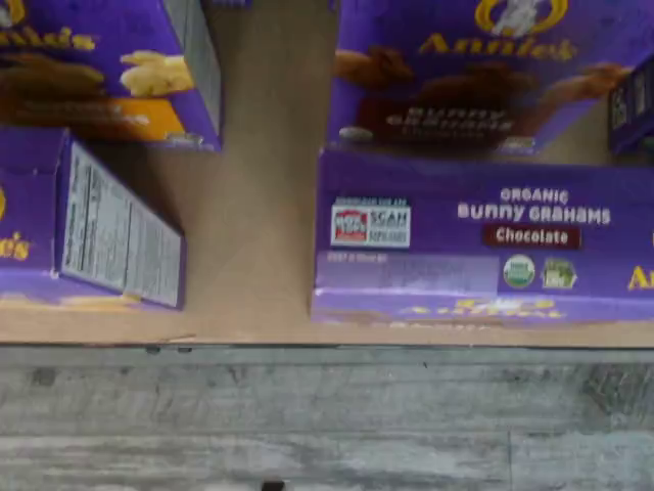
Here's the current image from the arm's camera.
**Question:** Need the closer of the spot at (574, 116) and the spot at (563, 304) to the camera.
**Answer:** the spot at (563, 304)

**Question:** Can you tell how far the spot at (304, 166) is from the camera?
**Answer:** 0.400 meters

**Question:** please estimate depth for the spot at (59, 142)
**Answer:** 0.195 meters

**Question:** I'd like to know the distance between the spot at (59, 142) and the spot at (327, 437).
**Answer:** 0.314 meters

